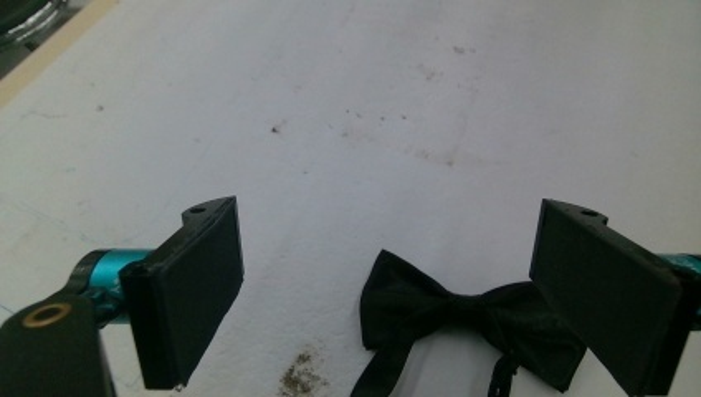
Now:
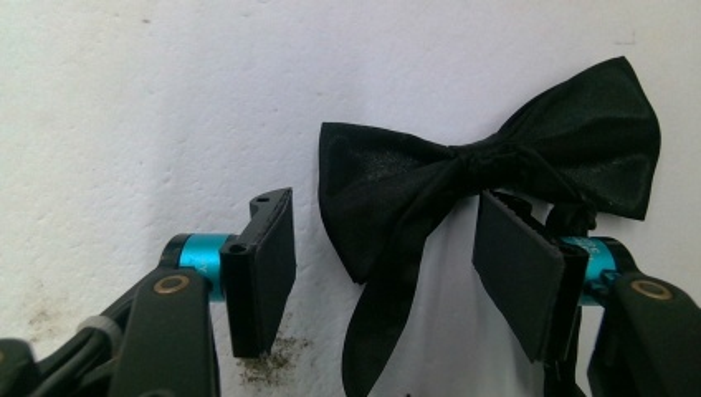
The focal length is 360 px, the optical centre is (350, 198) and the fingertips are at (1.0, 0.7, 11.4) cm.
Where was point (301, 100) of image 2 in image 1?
[371, 237]
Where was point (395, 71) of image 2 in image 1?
[431, 236]
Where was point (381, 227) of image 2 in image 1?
[391, 321]
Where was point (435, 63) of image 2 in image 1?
[456, 238]
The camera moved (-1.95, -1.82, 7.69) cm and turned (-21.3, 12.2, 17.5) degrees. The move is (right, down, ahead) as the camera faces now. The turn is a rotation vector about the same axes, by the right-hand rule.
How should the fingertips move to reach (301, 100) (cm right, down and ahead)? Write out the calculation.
Same point in image 1: (371, 237)
Lens distortion: small
Without the rotation = (371, 237) rotated by (21.3, -12.2, -17.5) degrees = (284, 106)
Shift in x = 284 - 301 = -17 px
Pixels from centre = 284 - 350 = -66 px
Depth = (focal length · move right - pixels from centre · move ahead) / shift = (360 · (-1.95) - (-66) · 7.69) / (-17) = (-702 - (-507.54)) / (-17) = -194.46 / (-17) = 11.4 cm
Right of the camera = (x - centre x) · depth / focal length = (301 - 350) · 11.4 / 360 = -1.6 cm
Down from the camera = (y - centre y) · depth / focal length = (100 - 198) · 11.4 / 360 = -3.1 cm
From the fingertips = (right, down, depth) - fingertips = (-1.6, -3.1, 11.4) - (1.0, 0.7, 11.4) = (-2.6, -3.8, 0.0) cm
Between the fingers? no
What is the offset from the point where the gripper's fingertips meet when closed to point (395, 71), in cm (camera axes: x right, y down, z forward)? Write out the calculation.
Same point in image 1: (431, 236)
Lens distortion: small
Without the rotation = (431, 236) rotated by (21.3, -12.2, -17.5) degrees = (342, 87)
Shift in x = 342 - 395 = -53 px
Pixels from centre = 342 - 350 = -8 px
Depth = (focal length · move right - pixels from centre · move ahead) / shift = (360 · (-1.95) - (-8) · 7.69) / (-53) = (-702 - (-61.52)) / (-53) = -640.48 / (-53) = 12.1 cm
Right of the camera = (x - centre x) · depth / focal length = (395 - 350) · 12.1 / 360 = 1.5 cm
Down from the camera = (y - centre y) · depth / focal length = (71 - 198) · 12.1 / 360 = -4.3 cm
From the fingertips = (right, down, depth) - fingertips = (1.5, -4.3, 12.1) - (1.0, 0.7, 11.4) = (0.5, -5.0, 0.7) cm
Between the fingers? no
